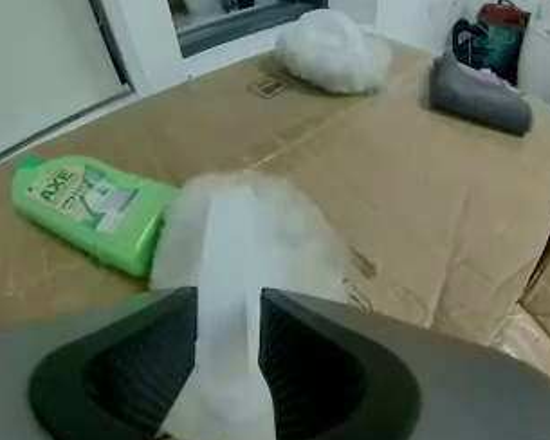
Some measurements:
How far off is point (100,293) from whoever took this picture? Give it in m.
Looks like 0.193 m.
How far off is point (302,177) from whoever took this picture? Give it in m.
Looks like 0.261 m.
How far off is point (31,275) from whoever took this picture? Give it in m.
Looks like 0.193 m.
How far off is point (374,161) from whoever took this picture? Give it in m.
Looks like 0.267 m.
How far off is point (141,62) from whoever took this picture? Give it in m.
Looks like 0.440 m.
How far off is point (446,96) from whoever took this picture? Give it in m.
Looks like 0.295 m.
